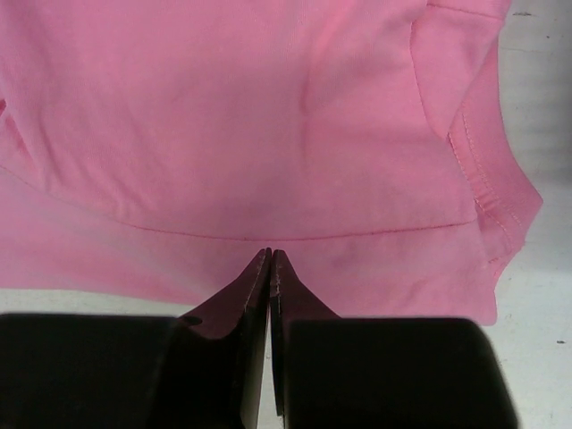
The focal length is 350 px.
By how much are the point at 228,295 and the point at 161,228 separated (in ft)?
0.337

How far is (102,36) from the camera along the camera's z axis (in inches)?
6.25

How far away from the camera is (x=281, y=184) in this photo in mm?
173

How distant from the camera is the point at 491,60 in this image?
153mm

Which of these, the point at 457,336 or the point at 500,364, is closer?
the point at 457,336

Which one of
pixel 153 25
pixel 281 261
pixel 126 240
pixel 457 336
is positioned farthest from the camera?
pixel 126 240

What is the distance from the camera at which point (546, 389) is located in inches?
8.02

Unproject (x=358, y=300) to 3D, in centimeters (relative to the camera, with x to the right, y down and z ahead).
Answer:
(3.9, 4.3, 18.6)

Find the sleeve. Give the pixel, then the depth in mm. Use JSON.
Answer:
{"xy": [487, 188], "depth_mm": 167}

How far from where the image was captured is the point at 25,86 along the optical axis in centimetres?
16.3

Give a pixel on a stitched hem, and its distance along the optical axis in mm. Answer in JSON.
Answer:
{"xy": [269, 239], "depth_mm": 182}

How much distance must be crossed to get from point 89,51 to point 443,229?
0.188 metres

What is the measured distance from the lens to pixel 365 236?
17.7 centimetres

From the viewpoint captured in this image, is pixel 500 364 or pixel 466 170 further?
pixel 500 364

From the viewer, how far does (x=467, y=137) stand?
16.3 cm

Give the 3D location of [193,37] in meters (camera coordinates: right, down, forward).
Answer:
(-0.042, -0.082, 0.157)

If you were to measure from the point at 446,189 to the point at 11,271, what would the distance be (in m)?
0.235

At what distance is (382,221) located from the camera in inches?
6.84

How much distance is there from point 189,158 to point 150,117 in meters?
0.027
